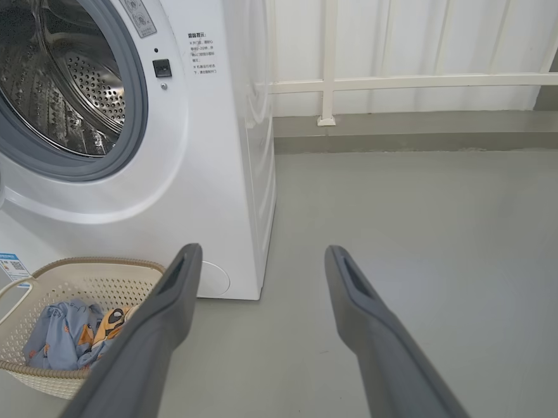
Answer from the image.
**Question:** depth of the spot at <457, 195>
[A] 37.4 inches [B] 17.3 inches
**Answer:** A

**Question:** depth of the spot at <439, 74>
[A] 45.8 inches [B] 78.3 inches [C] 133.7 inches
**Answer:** A

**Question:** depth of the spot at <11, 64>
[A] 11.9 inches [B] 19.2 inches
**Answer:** B

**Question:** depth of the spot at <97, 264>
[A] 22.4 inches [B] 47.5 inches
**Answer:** A

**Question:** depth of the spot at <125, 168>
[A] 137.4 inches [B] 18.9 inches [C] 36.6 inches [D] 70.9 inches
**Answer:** B

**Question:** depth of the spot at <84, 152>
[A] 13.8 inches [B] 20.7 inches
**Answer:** B

